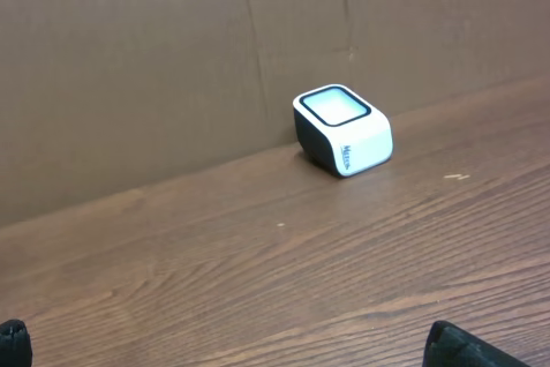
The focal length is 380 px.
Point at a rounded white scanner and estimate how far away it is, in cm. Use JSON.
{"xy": [345, 130], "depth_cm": 47.4}
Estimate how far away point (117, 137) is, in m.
0.60
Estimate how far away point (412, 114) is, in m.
0.62
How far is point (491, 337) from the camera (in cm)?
25.7
